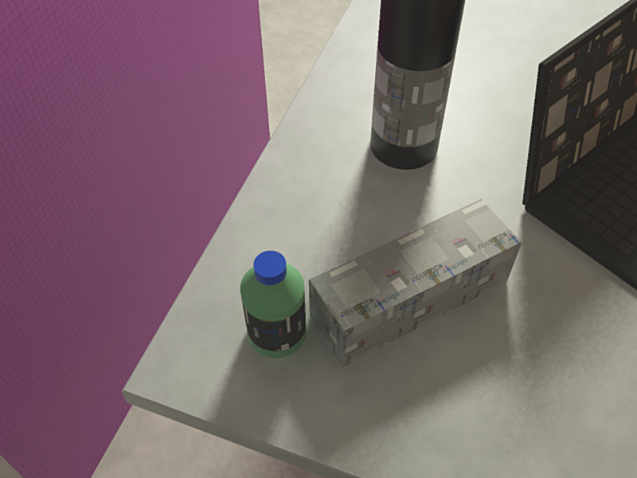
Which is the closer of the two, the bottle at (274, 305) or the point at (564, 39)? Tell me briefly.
The bottle at (274, 305), by the look of it.
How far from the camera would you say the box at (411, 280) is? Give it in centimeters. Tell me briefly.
It's 68.6cm away.
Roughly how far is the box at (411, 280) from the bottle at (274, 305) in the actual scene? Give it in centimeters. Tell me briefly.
Straight line: 14.0cm.
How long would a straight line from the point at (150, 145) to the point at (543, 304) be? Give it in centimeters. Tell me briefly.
It comes to 82.4cm.
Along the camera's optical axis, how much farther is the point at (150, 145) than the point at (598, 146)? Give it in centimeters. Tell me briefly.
By about 43.0cm.
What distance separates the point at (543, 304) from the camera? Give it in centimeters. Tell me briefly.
It's 75.4cm away.
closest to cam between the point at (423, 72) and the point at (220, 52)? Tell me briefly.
It's the point at (423, 72).
